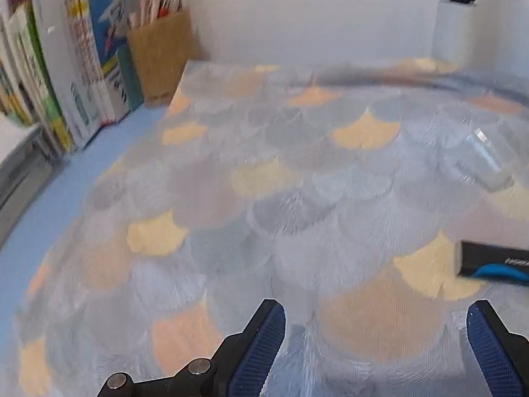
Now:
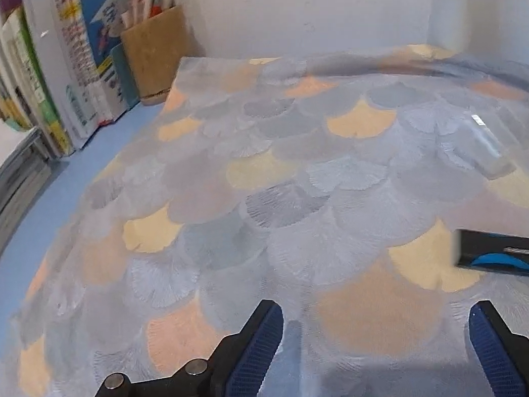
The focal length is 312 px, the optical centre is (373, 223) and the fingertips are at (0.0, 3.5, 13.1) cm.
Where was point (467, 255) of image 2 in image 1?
[469, 265]
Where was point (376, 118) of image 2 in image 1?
[380, 129]
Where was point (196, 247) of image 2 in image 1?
[203, 252]
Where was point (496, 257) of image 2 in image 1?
[496, 267]
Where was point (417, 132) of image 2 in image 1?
[420, 145]
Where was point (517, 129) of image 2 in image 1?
[516, 143]
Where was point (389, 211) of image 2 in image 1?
[393, 222]
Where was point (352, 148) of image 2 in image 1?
[357, 159]
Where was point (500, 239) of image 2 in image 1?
[501, 251]
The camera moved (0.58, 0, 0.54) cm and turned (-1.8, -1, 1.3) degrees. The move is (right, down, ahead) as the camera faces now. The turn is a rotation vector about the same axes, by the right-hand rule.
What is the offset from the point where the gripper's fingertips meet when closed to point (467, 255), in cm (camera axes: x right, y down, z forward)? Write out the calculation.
Match in image 1: (469, 265)
Lens distortion: small
Without the rotation = (469, 265) rotated by (1.8, 1, -1.3) degrees = (475, 253)
Shift in x = 475 - 467 = 8 px, too small to triangulate
Depth by eye ≈ 15.4 cm
Right of the camera ≈ 4.8 cm
Down from the camera ≈ 1.6 cm
Offset = (right, down, depth) - fingertips = (4.8, 1.6, 15.4) - (0.0, 3.5, 13.1) = (4.8, -1.9, 2.3) cm
Between the fingers? no
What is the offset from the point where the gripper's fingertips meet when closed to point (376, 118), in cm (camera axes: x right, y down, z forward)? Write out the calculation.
Match in image 1: (380, 129)
Lens distortion: small
Without the rotation = (380, 129) rotated by (1.8, 1, -1.3) degrees = (383, 118)
Shift in x = 383 - 376 = 7 px, too small to triangulate
Depth by eye ≈ 24.9 cm
Right of the camera ≈ 0.3 cm
Down from the camera ≈ -8.8 cm
Offset = (right, down, depth) - fingertips = (0.3, -8.8, 24.9) - (0.0, 3.5, 13.1) = (0.3, -12.3, 11.8) cm
Between the fingers? no
